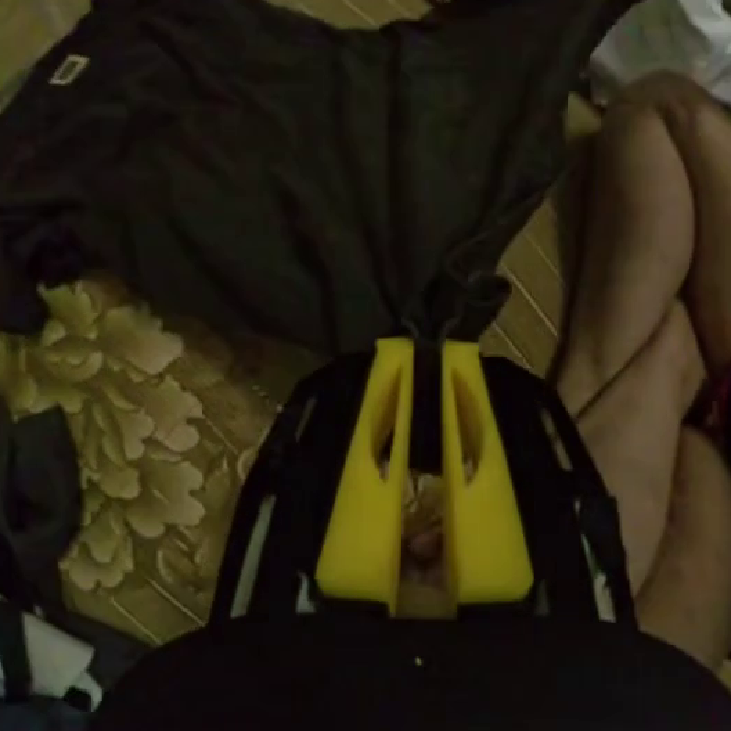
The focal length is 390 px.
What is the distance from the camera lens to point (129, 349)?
1.468ft

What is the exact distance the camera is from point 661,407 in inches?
15.49

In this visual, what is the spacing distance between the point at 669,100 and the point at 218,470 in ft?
2.765

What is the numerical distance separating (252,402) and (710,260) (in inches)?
26.21

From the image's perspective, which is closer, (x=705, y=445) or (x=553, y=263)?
(x=705, y=445)

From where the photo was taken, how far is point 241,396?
1.532 ft

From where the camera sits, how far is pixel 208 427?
0.457 meters

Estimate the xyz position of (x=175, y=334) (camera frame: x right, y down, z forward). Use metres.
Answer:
(-0.237, -0.038, 0.459)

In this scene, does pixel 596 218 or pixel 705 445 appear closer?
pixel 705 445

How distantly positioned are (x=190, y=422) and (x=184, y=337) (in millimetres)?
104

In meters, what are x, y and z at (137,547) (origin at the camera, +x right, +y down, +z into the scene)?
(-0.299, 0.228, 0.429)

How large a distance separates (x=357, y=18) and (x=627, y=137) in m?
0.497

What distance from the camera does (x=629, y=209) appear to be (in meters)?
0.447

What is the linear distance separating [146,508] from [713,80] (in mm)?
1180

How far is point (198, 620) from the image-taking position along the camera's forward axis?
0.431 m

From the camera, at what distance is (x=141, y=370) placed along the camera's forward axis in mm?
448

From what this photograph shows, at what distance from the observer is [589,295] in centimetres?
51.3

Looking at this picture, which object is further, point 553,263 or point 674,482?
point 553,263

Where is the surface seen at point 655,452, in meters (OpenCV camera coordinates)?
(0.325, 0.100, 0.355)

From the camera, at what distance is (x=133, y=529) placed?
0.431 m

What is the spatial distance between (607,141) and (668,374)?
384mm
